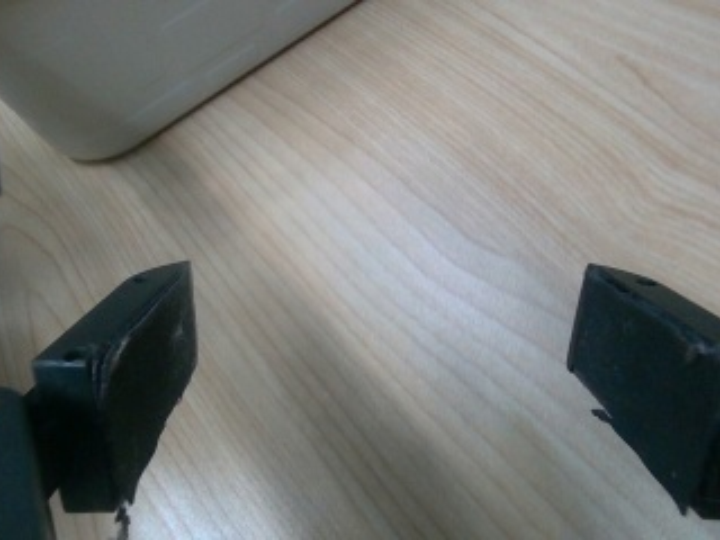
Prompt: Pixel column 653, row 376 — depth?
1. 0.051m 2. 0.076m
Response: 2.

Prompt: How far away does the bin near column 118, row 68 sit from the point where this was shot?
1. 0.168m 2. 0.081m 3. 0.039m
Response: 1.

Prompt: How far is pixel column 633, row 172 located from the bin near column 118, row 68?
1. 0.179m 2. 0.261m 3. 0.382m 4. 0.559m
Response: 1.

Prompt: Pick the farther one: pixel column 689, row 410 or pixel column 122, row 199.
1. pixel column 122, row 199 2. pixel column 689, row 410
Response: 1.

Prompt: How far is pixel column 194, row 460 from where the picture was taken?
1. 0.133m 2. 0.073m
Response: 1.

